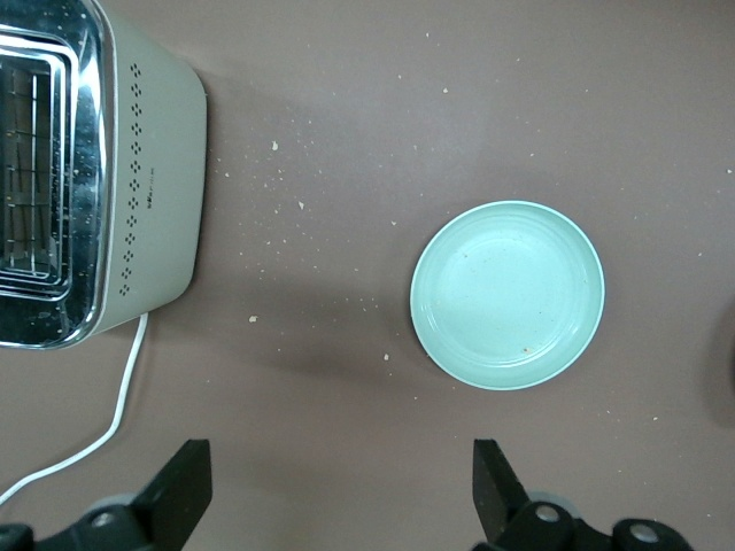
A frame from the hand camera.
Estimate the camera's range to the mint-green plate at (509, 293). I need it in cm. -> About 47.4 cm
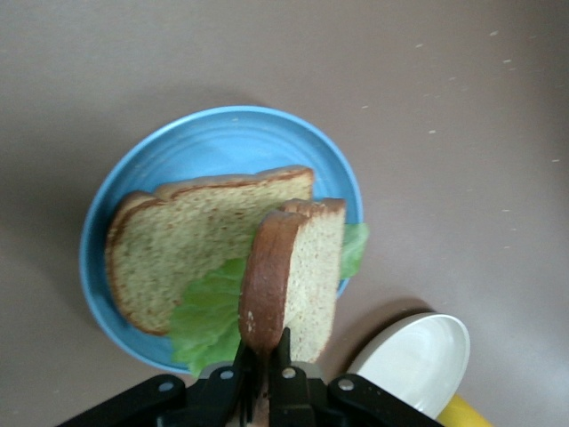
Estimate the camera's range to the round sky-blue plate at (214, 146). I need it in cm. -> About 22.4 cm
